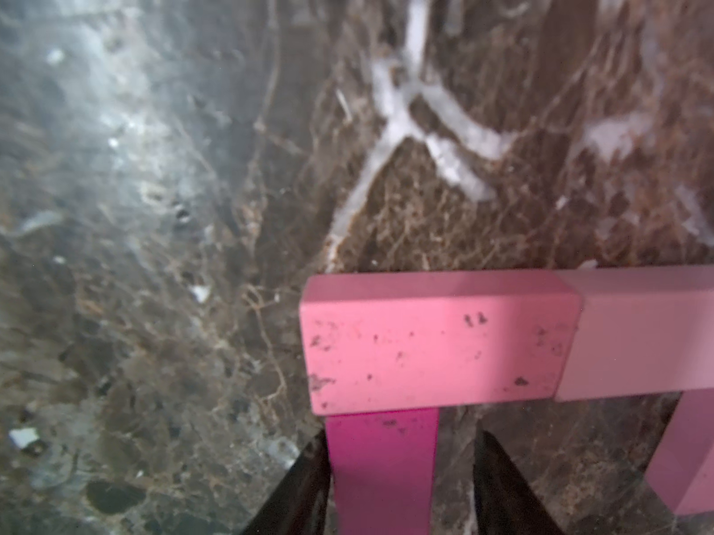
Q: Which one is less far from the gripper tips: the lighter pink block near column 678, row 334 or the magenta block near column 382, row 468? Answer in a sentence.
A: Go with the magenta block.
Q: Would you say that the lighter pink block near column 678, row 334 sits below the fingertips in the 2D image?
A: No.
